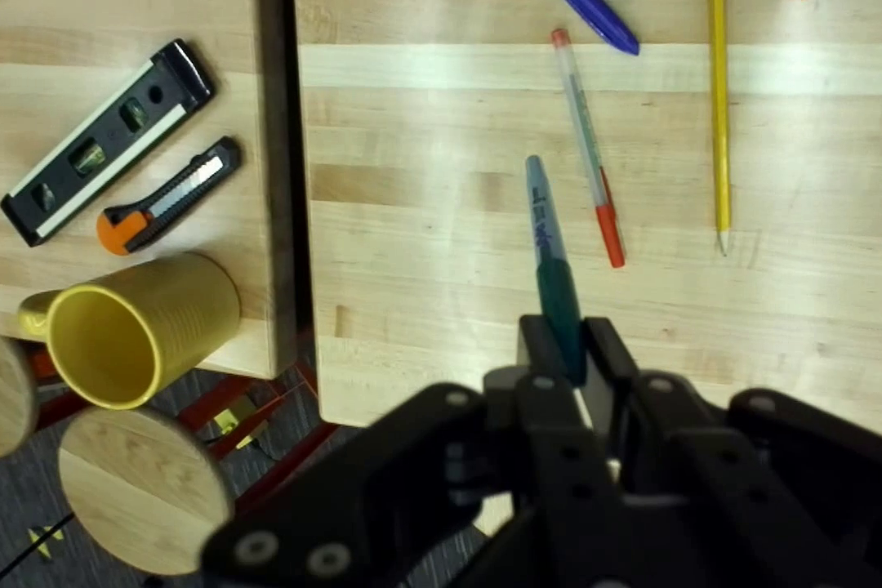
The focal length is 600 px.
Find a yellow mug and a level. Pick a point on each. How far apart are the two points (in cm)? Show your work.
Yellow mug: pixel (183, 314), depth ≈ 40.5 cm
Level: pixel (105, 147), depth ≈ 43.4 cm
Gap in the image plane ≈ 13.9 cm
Depth gap = 43.4 - 40.5 = 2.9 cm
Distance = √(gap in the image plane² + depth gap²) = √(13.9² + 2.9²) = 14.2 cm
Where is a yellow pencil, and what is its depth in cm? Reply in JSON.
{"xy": [719, 122], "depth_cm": 34.9}
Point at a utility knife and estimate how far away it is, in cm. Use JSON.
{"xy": [171, 196], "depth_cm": 44.1}
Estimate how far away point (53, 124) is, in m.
0.463
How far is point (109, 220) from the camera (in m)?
0.454
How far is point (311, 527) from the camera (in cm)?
8.5
